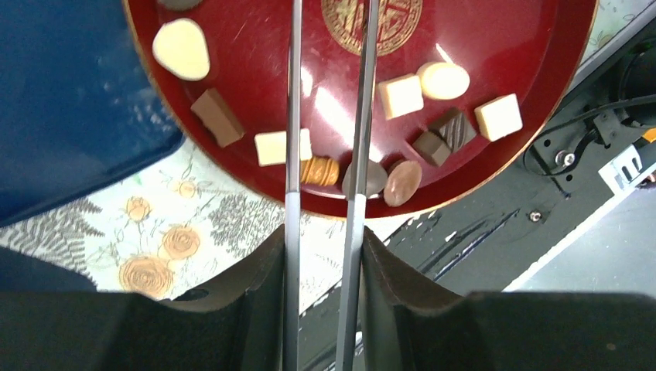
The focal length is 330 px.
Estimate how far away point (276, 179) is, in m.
0.241
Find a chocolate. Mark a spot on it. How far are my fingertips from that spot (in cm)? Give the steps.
Where the fingertips would meet: pixel (325, 231), depth: about 14.9 cm
Chocolate: pixel (210, 107), depth: about 21.0 cm
Forward = object depth - fingertip depth = 21.0 - 14.9 = 6.1 cm
Right of the fingertips: about -7.3 cm
Down from the fingertips: about -7.1 cm
Distance = sqrt(forward^2 + right^2 + down^2) = sqrt(6.1^2 + (-7.3)^2 + (-7.1)^2) = 11.9 cm
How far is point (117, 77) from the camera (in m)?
0.217
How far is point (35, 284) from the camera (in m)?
0.235
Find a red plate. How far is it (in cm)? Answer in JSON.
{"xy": [513, 40], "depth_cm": 24.6}
